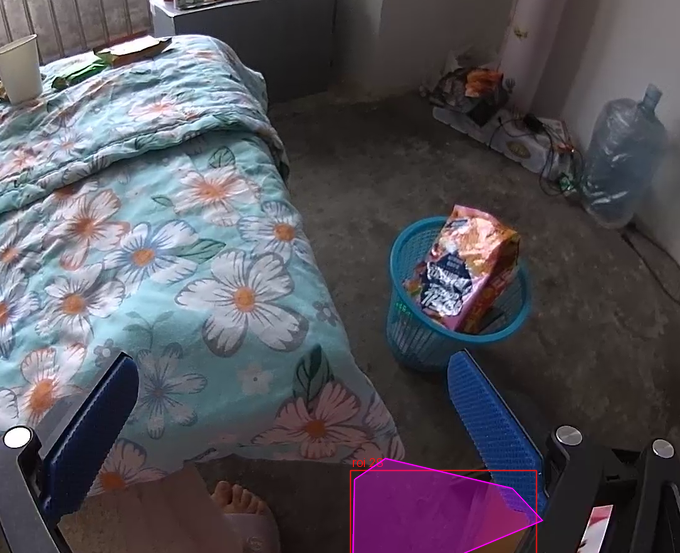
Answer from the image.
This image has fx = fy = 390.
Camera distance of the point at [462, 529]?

The point at [462, 529] sits about 56.4 centimetres away.

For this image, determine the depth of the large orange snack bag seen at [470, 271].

Depth: 58.1 centimetres.

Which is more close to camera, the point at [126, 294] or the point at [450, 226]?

Should be the point at [126, 294].

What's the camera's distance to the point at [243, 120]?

Estimated at 32.3 centimetres.

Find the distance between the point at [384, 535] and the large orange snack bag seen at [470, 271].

Just about 46.5 centimetres.

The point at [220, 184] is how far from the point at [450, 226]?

They're about 46.1 centimetres apart.

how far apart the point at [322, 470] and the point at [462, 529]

Estimated: 28.5 centimetres.

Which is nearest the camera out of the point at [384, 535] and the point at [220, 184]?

The point at [220, 184] is nearer the lens.

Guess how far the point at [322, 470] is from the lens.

Looks like 61.2 centimetres.

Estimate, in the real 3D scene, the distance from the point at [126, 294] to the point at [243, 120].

They're about 19.5 centimetres apart.

